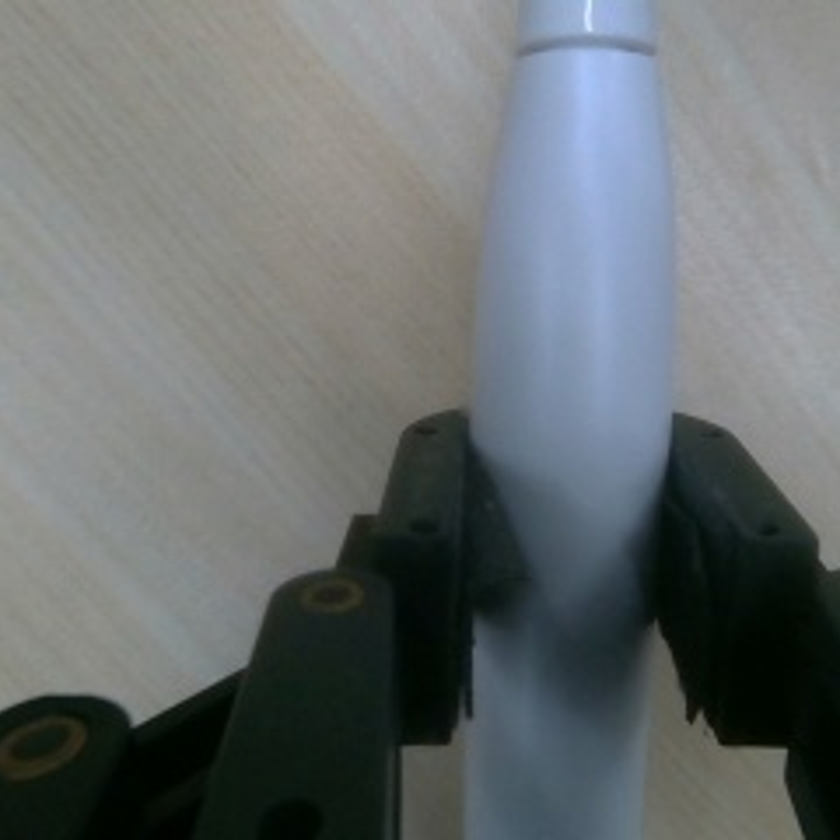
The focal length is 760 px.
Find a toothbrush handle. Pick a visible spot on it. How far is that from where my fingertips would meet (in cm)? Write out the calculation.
Where the fingertips would meet: pixel (548, 464), depth ≈ 11.2 cm
Toothbrush handle: pixel (572, 404), depth ≈ 8.0 cm
Forward = object depth - fingertip depth = 8.0 - 11.2 = -3.2 cm
Right of the fingertips ≈ 0.0 cm
Down from the fingertips ≈ -0.8 cm
Distance = √(forward² + right² + down²) = √((-3.2)² + 0.0² + (-0.8)²) = 3.3 cm
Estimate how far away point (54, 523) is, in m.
0.13
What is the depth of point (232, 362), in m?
0.12
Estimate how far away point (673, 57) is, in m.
0.11
